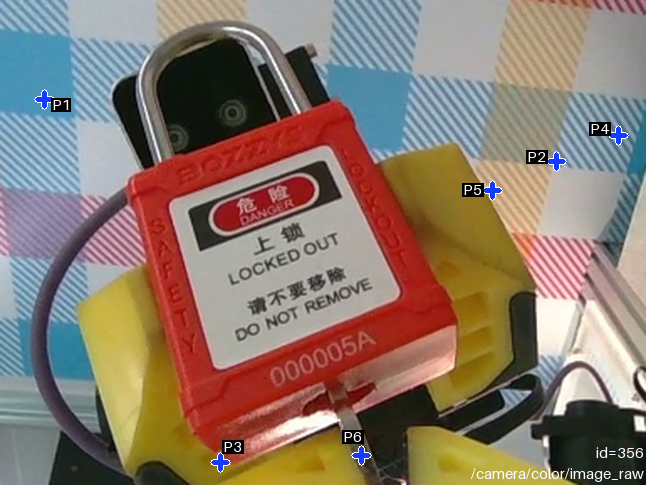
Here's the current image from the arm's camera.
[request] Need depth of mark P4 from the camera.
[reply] 70.0 centimetres
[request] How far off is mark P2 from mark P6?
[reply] 69.5 centimetres
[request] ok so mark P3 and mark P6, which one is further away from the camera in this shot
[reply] mark P3
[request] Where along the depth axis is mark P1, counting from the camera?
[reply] 70.8 centimetres
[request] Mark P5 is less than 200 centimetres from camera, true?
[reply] yes
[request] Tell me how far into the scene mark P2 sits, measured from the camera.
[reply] 71.8 centimetres
